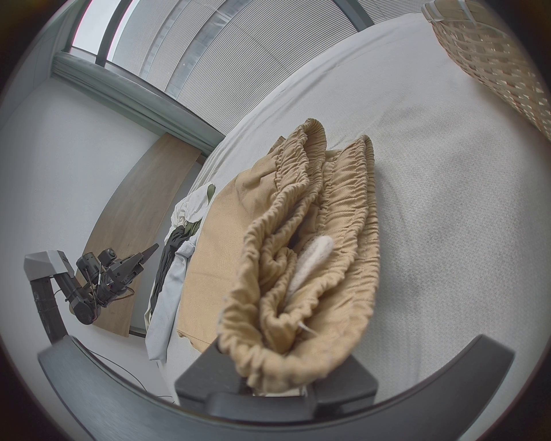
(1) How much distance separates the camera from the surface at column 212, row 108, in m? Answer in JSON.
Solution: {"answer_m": 0.998}
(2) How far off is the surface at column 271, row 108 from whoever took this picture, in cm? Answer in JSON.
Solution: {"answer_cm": 42.9}
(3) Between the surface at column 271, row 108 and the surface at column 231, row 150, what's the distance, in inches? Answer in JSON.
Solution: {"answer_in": 8.5}
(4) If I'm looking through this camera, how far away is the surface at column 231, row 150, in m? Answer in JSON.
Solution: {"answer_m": 0.531}
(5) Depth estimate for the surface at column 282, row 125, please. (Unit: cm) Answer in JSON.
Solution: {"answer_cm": 28.3}
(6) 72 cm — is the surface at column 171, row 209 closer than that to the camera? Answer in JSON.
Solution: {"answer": false}
